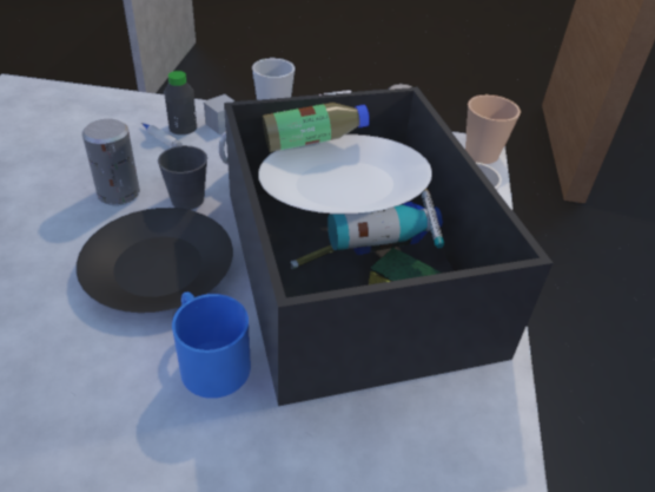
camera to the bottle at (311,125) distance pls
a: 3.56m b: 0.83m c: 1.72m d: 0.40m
b
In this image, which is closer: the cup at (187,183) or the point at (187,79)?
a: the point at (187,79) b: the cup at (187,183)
b
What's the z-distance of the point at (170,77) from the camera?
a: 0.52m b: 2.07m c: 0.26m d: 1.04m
d
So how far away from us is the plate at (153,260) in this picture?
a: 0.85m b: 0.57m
a
